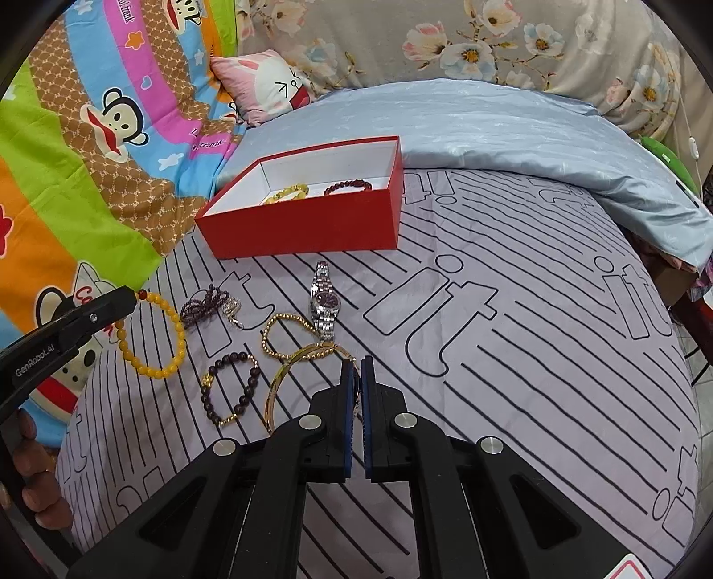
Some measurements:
Prompt: The silver watch at (325, 304) less wide than 1 cm? True or false?
Response: false

Prompt: Okay, the pink pillow versus the silver watch at (325, 304): which one's closer to the camera?
Response: The silver watch sits closer.

